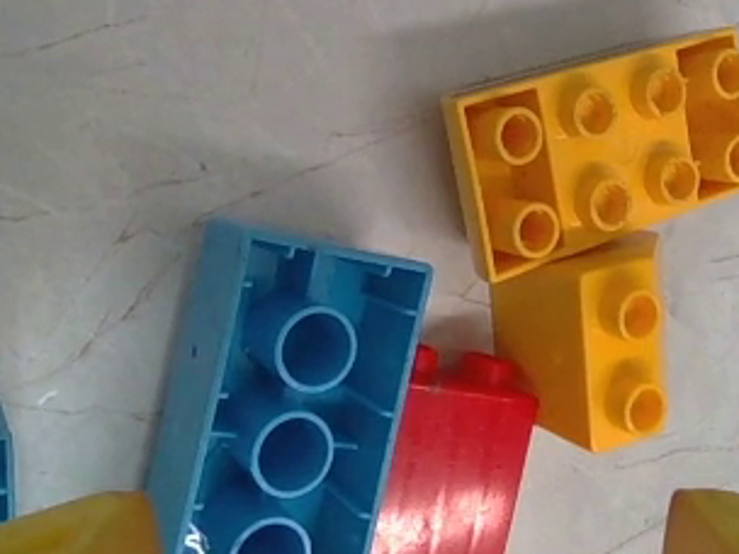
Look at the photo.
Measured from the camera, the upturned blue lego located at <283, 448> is 15 centimeters away.
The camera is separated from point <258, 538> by 15 centimeters.
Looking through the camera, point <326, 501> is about 15 centimeters away.
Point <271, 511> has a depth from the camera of 15 centimeters.
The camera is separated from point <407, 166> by 17 centimeters.
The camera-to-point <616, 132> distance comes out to 17 centimeters.
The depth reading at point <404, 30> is 17 centimeters.
